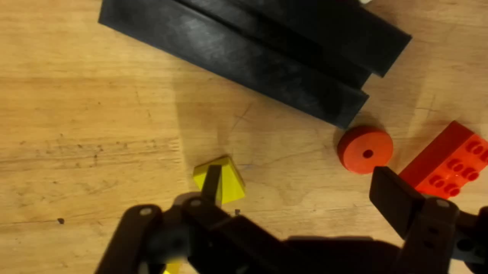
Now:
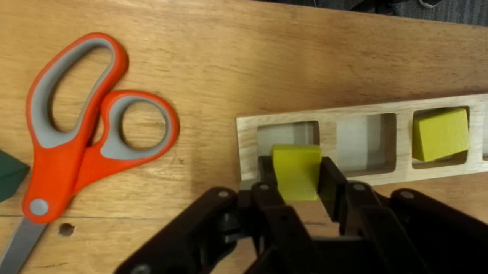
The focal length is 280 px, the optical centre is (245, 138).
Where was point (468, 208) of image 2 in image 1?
out of view
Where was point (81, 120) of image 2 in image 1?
out of view
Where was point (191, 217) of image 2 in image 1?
on the gripper
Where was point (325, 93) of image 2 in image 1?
out of view
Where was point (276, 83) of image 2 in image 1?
out of view
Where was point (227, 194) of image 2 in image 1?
on the gripper
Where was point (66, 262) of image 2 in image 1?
out of view
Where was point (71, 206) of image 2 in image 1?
out of view
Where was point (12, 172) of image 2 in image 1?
out of view
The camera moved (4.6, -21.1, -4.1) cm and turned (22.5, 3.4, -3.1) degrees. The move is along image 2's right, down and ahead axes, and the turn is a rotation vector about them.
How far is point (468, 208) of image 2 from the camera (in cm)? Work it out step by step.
Match in image 1: out of view, so can't triangulate
Depth ≈ 20.3 cm
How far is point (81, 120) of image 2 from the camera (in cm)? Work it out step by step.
Match in image 1: out of view, so can't triangulate
Depth ≈ 16.1 cm
